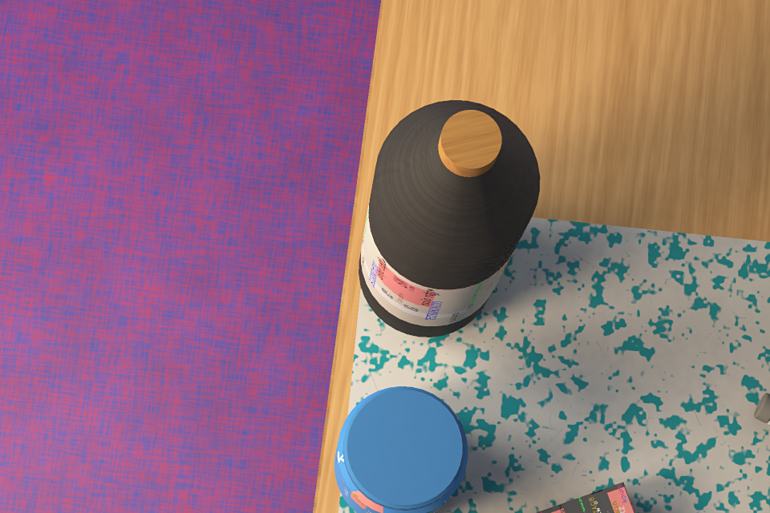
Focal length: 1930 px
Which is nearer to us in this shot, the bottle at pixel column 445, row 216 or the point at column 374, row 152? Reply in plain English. When the bottle at pixel column 445, row 216 and the point at column 374, row 152 are compared by distance to the camera, the closer is the bottle at pixel column 445, row 216.
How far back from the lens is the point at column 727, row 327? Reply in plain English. The point at column 727, row 327 appears at a camera distance of 125.1 centimeters.
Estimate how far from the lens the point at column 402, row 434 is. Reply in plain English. From where the picture was taken, the point at column 402, row 434 is about 112.1 centimeters away.
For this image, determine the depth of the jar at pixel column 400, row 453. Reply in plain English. The camera's distance to the jar at pixel column 400, row 453 comes out to 111.9 centimeters.
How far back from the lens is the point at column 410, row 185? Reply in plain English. The point at column 410, row 185 sits 99.1 centimeters from the camera.
